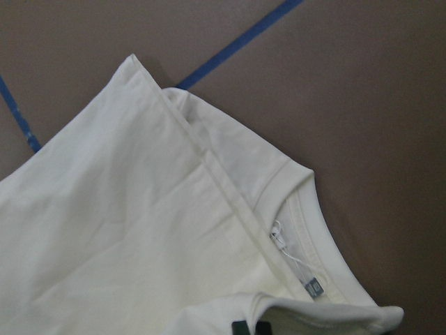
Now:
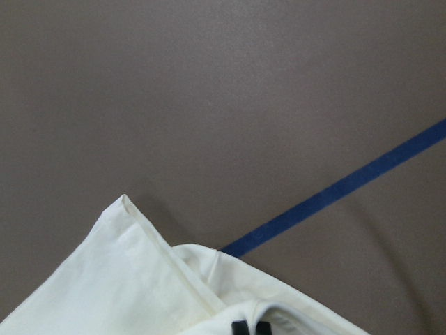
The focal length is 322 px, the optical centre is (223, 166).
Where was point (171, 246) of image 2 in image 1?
[161, 88]
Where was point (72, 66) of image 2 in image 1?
out of view
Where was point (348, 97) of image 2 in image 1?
out of view
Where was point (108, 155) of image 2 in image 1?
[120, 30]
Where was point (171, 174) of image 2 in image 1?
[160, 39]
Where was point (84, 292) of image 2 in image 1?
[106, 117]
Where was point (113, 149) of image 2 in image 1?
[123, 25]
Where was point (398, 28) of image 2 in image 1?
out of view
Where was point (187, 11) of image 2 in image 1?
out of view
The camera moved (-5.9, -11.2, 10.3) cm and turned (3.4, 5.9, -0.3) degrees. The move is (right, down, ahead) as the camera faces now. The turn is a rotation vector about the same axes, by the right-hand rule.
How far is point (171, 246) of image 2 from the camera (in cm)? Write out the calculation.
In image 1: (161, 88)
Lens distortion: small
Corrected for the turn = (161, 88) rotated by (-3.4, -5.9, 0.3) degrees = (127, 106)
Parallax in y = 106 − 246 = -140 px
Pixels from centre = 106 − 166 = -60 px
Depth = (focal length × move down − pixels from centre × move ahead) / parallax = (322 × (-11.2) − (-60) × 10.3) / (-140) = (-3606.4 − (-618)) / (-140) = -2988.4 / (-140) = 21.3 cm
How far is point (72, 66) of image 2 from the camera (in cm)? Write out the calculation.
In image 1: out of view, so can't triangulate
Depth ≈ 22.7 cm
